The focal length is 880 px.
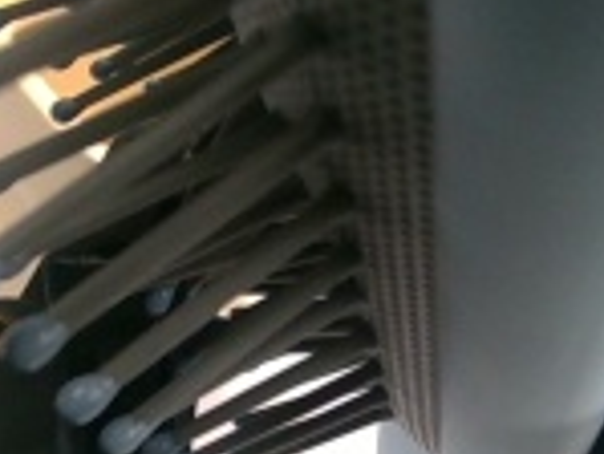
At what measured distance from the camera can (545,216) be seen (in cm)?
5.4

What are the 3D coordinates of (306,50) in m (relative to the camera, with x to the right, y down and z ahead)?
(0.000, -0.011, 0.057)

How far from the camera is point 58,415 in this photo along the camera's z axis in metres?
0.071

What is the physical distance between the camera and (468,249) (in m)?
0.059

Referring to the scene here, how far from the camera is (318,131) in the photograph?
0.201ft

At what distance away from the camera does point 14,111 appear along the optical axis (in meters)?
0.266

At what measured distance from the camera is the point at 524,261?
0.188 ft

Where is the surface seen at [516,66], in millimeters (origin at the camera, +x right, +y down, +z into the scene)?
(11, -8, 46)

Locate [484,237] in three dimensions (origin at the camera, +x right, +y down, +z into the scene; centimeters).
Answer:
(1.2, 0.1, 5.7)

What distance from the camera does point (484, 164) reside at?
0.052 meters

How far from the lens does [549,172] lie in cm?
5.1

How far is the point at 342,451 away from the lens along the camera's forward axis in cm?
31.5
